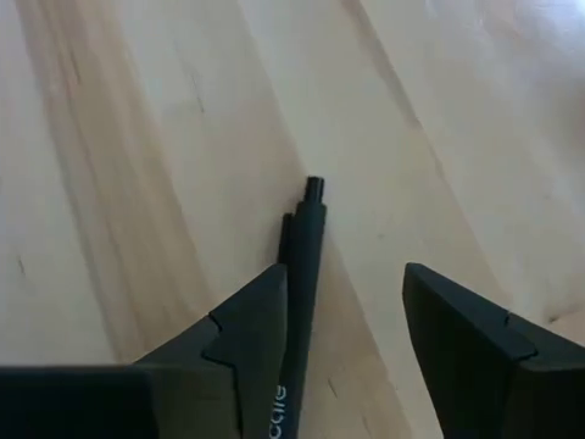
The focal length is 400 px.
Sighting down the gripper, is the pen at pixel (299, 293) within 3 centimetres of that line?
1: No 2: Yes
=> 2
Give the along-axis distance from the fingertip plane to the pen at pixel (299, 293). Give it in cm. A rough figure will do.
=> 1 centimetre
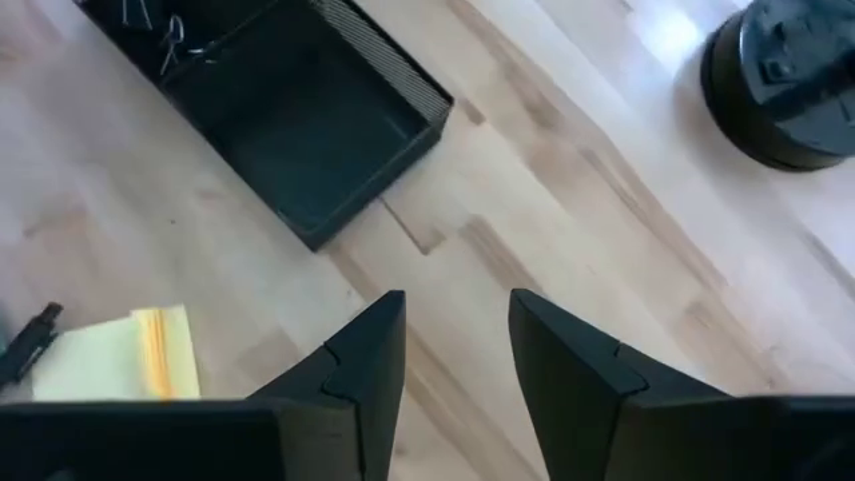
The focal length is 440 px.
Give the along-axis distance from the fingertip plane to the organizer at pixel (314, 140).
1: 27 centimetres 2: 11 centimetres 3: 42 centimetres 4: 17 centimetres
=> 4
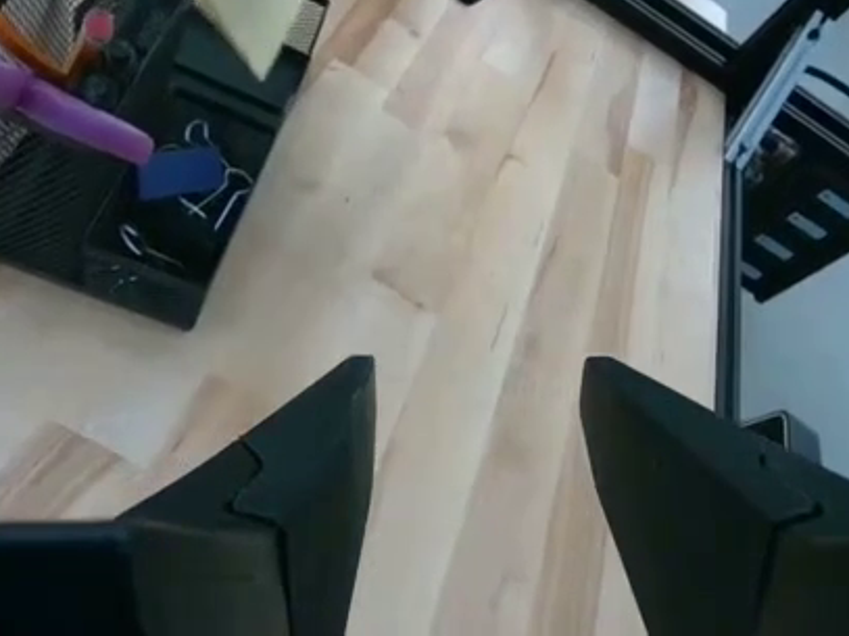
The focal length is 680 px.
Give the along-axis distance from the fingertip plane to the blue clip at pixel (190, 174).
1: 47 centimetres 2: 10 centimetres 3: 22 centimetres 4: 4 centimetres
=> 3
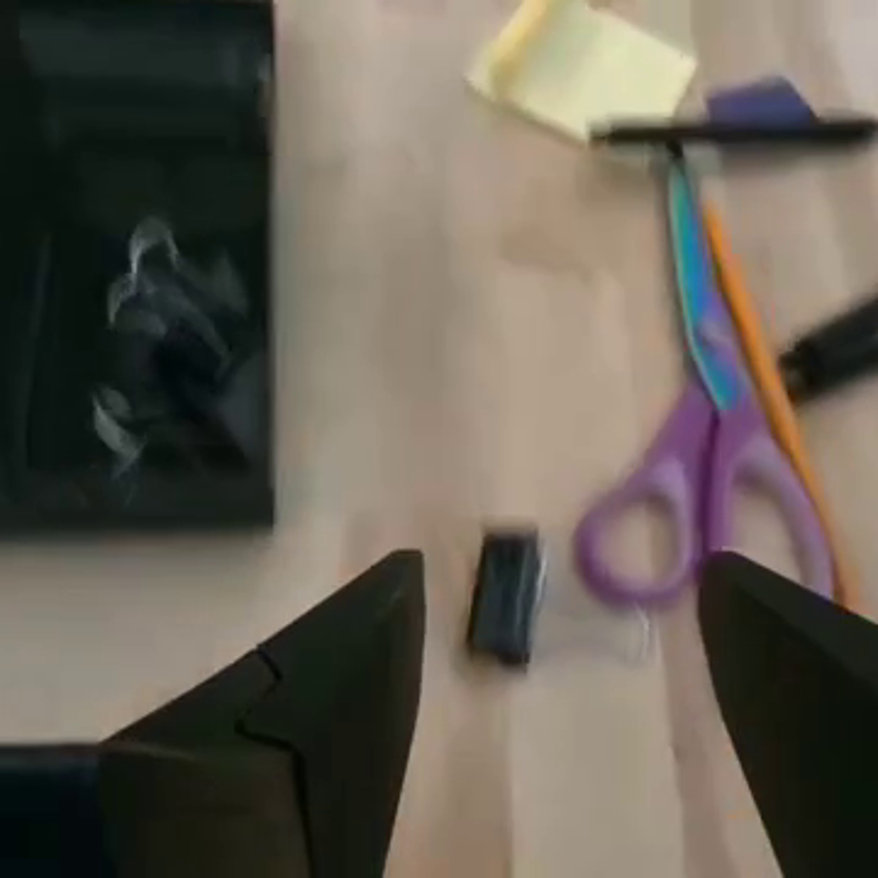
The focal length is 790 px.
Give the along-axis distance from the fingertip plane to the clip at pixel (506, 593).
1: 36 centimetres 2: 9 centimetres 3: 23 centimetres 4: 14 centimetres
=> 2
